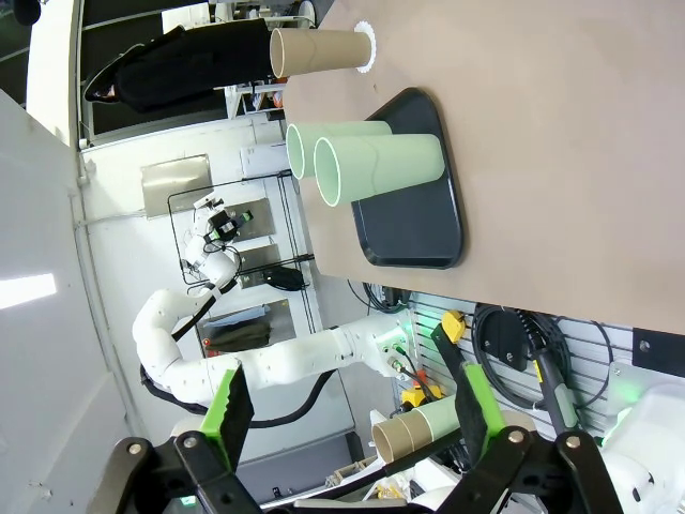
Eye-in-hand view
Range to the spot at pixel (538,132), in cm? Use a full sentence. The distance from the camera to the spot at pixel (538,132) is 34 cm.
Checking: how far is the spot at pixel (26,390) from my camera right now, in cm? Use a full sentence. Looking through the camera, the spot at pixel (26,390) is about 177 cm away.
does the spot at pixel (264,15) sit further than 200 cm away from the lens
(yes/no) yes
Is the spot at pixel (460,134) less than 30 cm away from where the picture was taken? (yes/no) no
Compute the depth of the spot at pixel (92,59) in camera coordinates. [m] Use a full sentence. From the viewpoint of this photo, the spot at pixel (92,59) is 3.36 m away.
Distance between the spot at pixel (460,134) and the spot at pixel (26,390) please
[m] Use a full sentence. The distance from the spot at pixel (460,134) to the spot at pixel (26,390) is 2.70 m.
